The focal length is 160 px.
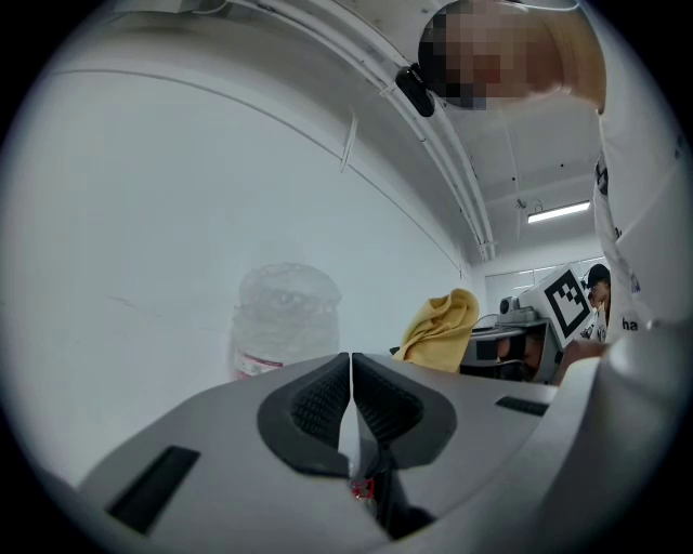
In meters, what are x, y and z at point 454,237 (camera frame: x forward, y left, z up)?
(2.322, -1.732, 0.606)

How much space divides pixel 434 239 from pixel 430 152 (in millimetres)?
863

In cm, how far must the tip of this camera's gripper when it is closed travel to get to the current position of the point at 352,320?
61.5

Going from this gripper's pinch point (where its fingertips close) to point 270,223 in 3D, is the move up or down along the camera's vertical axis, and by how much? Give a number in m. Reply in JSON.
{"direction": "up", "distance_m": 0.234}

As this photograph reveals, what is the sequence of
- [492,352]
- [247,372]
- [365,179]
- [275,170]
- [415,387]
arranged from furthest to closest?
[365,179] → [275,170] → [247,372] → [492,352] → [415,387]

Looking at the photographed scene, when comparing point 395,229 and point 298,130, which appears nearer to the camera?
point 298,130

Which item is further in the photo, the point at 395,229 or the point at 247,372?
the point at 395,229

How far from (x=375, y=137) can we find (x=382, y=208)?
78.5cm

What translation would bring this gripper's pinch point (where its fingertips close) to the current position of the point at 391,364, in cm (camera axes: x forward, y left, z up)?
(-2.2, -1.9, 0.0)

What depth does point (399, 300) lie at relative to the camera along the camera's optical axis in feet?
3.176

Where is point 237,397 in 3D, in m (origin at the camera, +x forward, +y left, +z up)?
(0.052, 0.047, -0.053)

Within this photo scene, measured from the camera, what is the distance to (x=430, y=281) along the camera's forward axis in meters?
1.345

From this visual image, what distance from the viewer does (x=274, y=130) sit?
569 millimetres

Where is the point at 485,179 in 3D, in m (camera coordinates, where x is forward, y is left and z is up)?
(2.088, -2.422, 1.677)

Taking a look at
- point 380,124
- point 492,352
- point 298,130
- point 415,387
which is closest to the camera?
point 415,387

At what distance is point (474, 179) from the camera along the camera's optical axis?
1.278m

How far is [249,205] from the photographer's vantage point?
48.5 centimetres

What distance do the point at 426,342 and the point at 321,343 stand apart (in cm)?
22.2

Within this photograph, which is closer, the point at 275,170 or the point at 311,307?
the point at 311,307

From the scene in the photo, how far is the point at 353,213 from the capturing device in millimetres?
818

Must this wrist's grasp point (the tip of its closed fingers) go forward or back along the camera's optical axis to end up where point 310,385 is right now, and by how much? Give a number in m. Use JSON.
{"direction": "back", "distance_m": 0.042}

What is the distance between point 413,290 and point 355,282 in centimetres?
55.9

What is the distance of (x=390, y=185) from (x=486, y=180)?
99.47 inches

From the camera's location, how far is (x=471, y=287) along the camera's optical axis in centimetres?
286.3

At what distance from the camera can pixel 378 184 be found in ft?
3.369

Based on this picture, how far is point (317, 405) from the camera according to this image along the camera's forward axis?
0.070 metres

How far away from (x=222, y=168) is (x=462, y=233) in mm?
3893
